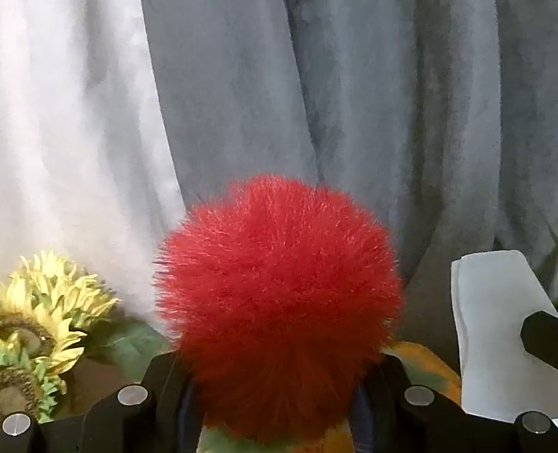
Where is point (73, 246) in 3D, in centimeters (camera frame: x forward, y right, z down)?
(35.7, -20.3, 2.1)

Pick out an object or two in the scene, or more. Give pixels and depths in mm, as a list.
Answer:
- green collar (247, 450): 98 mm

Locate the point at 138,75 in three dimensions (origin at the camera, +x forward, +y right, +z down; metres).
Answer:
(0.380, -0.148, -0.158)

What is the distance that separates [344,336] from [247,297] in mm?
24

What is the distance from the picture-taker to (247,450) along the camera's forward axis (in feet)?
0.321

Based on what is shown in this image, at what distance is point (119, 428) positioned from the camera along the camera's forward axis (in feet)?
0.215

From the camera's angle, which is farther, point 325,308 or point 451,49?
point 451,49

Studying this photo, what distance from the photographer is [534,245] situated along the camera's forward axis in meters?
0.410

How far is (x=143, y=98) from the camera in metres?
0.389

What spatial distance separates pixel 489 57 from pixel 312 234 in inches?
12.26

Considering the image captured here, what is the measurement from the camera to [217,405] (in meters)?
0.089

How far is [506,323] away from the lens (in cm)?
14.5

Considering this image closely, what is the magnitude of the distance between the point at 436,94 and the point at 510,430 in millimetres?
347

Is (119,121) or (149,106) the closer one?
(119,121)

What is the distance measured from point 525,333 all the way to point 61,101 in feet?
1.208

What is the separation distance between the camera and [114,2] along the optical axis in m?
0.341

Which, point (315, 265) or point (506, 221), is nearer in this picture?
point (315, 265)

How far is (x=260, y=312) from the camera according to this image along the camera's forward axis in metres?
0.086
